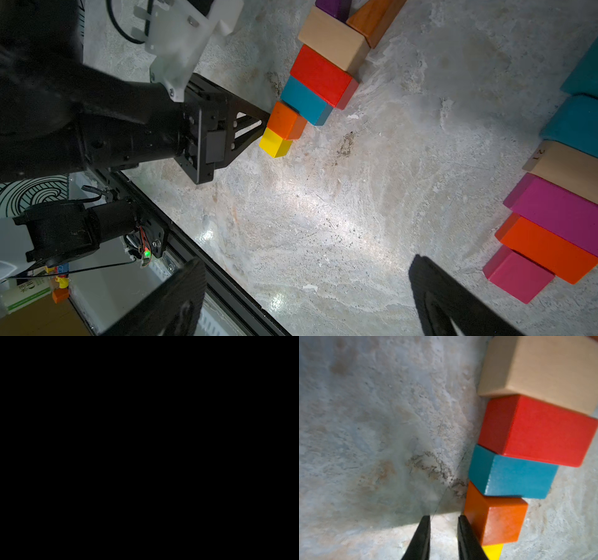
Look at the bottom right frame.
<question>Calculate the end-effector-frame translation, excluding approach, that aligns the gripper with the orange block at (497, 520). Report lengths in mm.</question>
<answer>Right 33mm, up 18mm.</answer>
<question>depth from camera for the orange block at (497, 520)
Report lengths in mm.</question>
<answer>Roughly 76mm.</answer>
